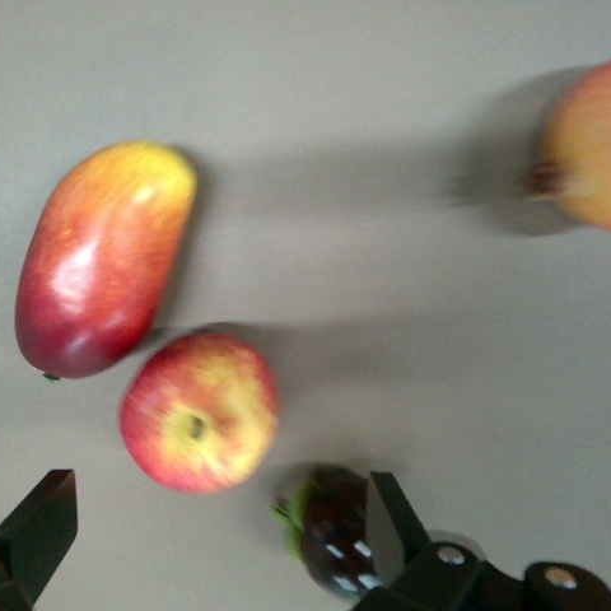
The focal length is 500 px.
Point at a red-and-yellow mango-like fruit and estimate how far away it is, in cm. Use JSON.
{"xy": [108, 234], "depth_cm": 20.8}
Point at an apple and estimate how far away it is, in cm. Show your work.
Position in the image: (199, 416)
Edges: (158, 482), (246, 343)
Size in the image = sqrt((246 - 158)**2 + (482 - 343)**2) = 165 px
Physical size ~ 7.5 cm
Depth = focal length * physical size / size in the image = 500 * 7.5 / 165 = 22.7 cm
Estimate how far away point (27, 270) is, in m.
0.22
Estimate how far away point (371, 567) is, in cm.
23.5
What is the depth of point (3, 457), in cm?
29.7
